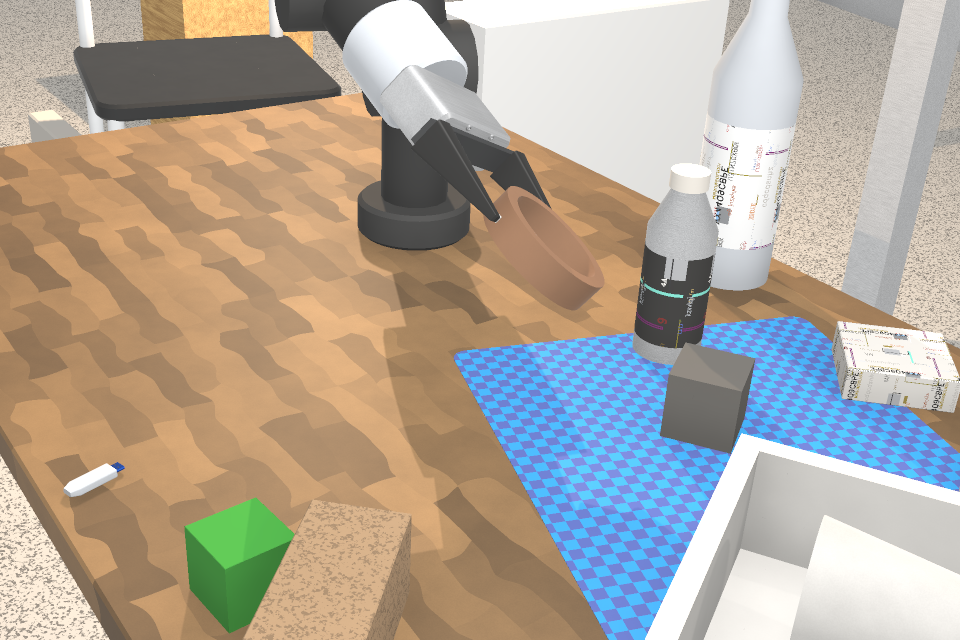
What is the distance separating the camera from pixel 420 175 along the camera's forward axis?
3.516ft

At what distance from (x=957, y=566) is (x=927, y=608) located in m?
0.11

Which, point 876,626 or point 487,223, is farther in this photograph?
point 487,223

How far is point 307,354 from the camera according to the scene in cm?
90.5

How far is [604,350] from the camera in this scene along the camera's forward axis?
0.93 m

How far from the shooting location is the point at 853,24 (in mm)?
4828

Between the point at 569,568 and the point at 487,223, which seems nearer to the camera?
the point at 569,568

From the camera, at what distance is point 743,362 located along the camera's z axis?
0.82 meters

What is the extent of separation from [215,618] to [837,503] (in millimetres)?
359

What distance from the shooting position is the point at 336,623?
0.56 m

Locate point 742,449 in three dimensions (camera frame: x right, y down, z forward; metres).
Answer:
(0.154, 0.076, 0.680)

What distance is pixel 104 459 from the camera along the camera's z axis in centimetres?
76.9

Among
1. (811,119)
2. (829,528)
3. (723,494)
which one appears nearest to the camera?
(829,528)

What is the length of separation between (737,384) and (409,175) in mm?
407

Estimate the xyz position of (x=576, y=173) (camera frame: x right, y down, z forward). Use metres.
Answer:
(0.107, -0.162, 1.288)

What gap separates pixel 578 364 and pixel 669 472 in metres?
0.15

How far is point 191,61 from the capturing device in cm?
223.8
